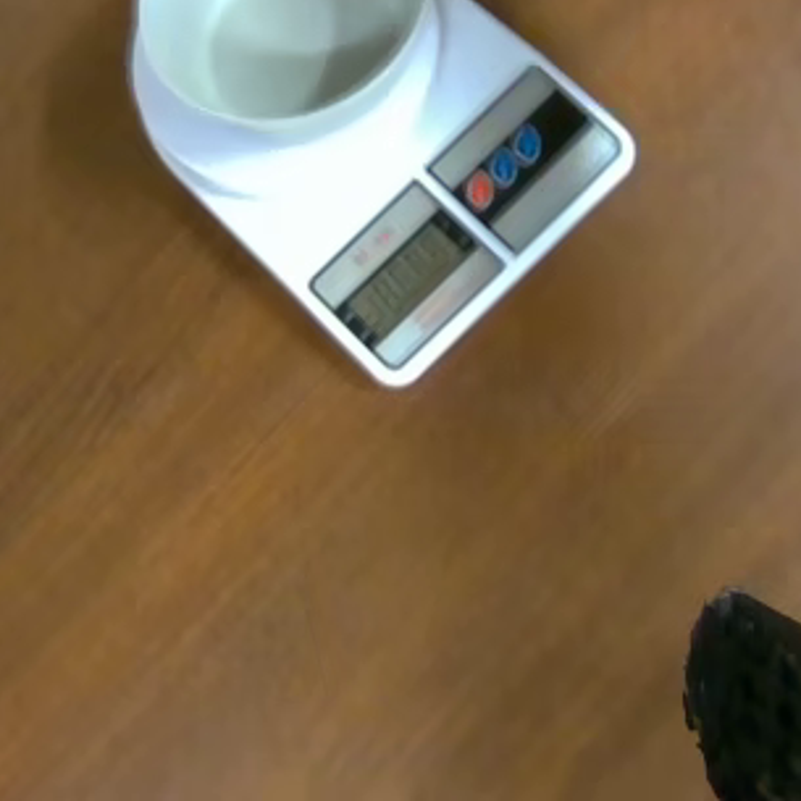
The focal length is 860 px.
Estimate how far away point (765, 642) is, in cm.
8.4
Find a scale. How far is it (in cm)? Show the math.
Pixel: (400, 211)
Edge pixels: (243, 242), (481, 9)
Apparent span = √((481 − 243)² + (242 − 9)²) = 333 px
Real span ≈ 15.2 cm
Depth = focal length × real span / apparent span = 860 × 15.2 / 333 = 39.3 cm
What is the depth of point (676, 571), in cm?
34.4
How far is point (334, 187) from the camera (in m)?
0.382
